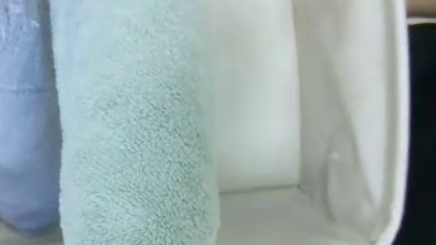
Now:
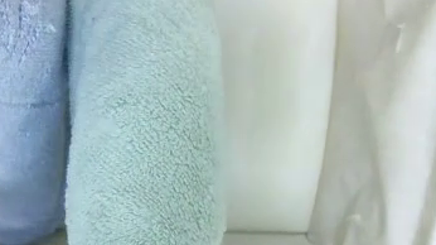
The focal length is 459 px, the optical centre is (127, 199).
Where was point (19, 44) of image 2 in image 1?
[10, 38]
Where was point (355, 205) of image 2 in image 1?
[333, 145]
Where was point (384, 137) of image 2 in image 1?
[344, 77]
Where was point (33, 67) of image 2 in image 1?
[25, 57]
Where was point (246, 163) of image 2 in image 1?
[231, 127]
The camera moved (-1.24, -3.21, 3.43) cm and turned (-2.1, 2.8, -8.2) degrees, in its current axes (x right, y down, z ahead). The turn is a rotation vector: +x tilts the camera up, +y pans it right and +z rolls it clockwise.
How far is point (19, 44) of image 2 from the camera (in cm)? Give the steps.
Same point in image 1: (10, 38)
Lens distortion: too large to triangulate
Estimated depth ≈ 16.1 cm
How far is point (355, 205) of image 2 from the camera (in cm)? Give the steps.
Same point in image 1: (333, 145)
Lens distortion: too large to triangulate
Estimated depth ≈ 26.7 cm
